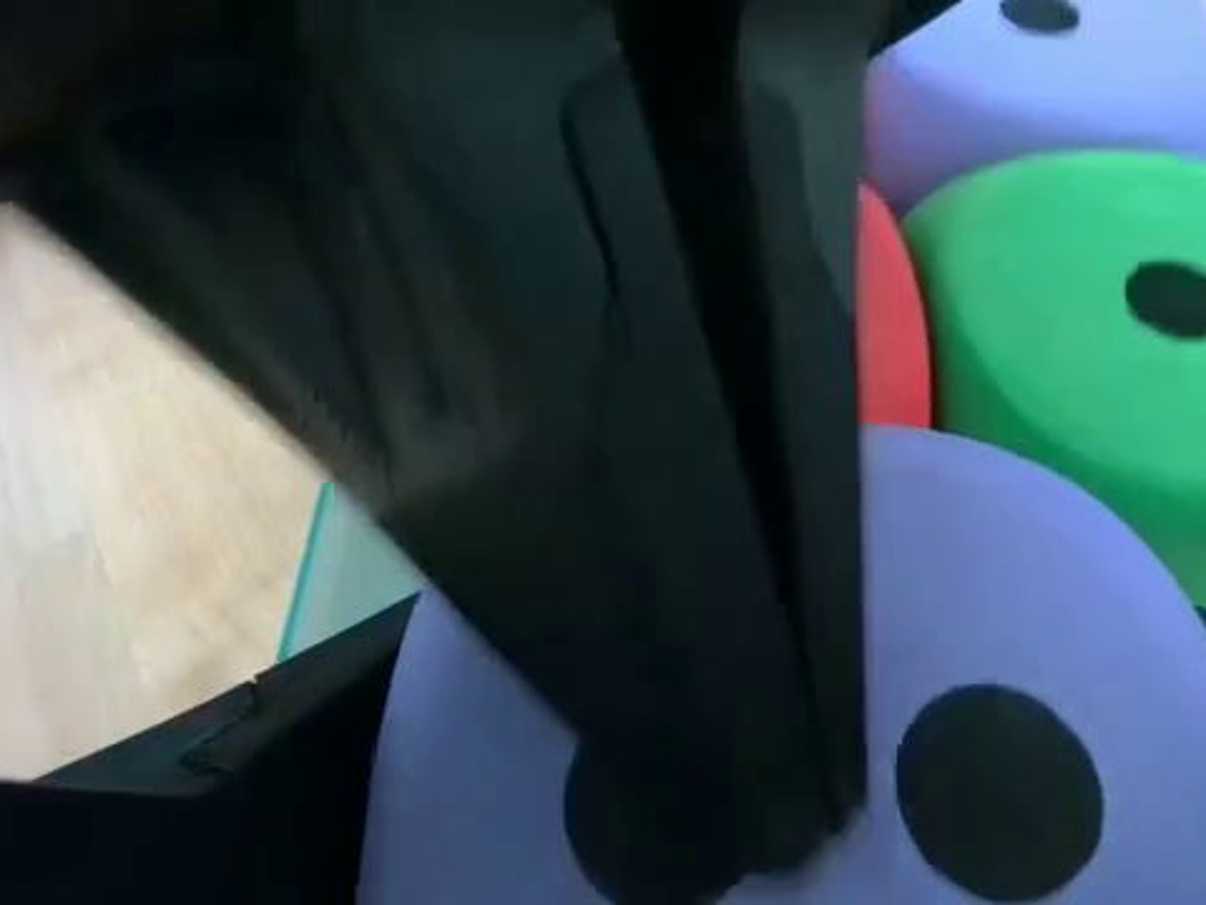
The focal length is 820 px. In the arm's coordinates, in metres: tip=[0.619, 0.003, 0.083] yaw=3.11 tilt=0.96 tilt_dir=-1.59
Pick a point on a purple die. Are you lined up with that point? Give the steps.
Purple die: at (1028, 76)
Where the gripper would land if lowered straight down: (760, 741)
Offset right in the picture ≈ 0.049 m
Offset up in the picture ≈ 0.092 m
Picture right, in the arm's axes = (cos(yaw), sin(yaw)) = (cos(3.11), sin(3.11)) = (-1.000, 0.032)
Picture up, in the arm's axes = (-sin(yaw), cos(yaw)) = (-0.032, -1.000)
Move = offset right * picture right + offset up * picture up = 0.049 * (-1.000, 0.032) + 0.092 * (-0.032, -1.000) = (-0.052, -0.090) m
New position = tip + move = (0.619, 0.003) + (-0.052, -0.090) = (0.567, -0.087) m
Distance to move = sqrt((-0.052)^2 + (-0.090)^2) = 0.104 m
Lined up (within 0.02 m)? 0.104 >= 0.02, so no
